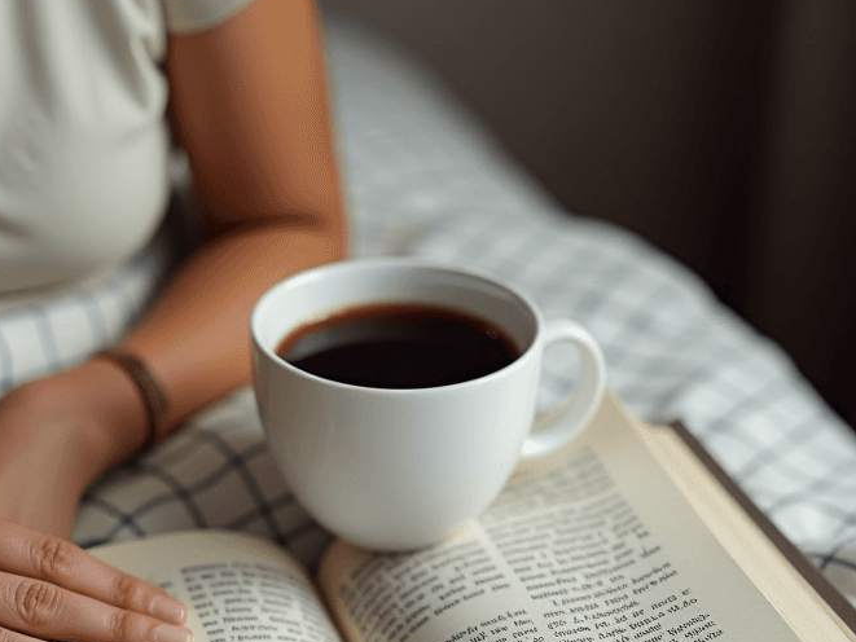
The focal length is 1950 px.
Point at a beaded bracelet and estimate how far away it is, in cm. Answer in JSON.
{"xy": [143, 387], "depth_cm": 72.5}
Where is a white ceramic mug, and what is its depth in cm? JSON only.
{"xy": [417, 429], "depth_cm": 61.1}
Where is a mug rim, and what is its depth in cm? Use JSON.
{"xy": [391, 268], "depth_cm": 67.6}
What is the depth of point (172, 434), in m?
0.750
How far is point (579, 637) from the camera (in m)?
0.602
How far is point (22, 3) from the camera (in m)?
0.694
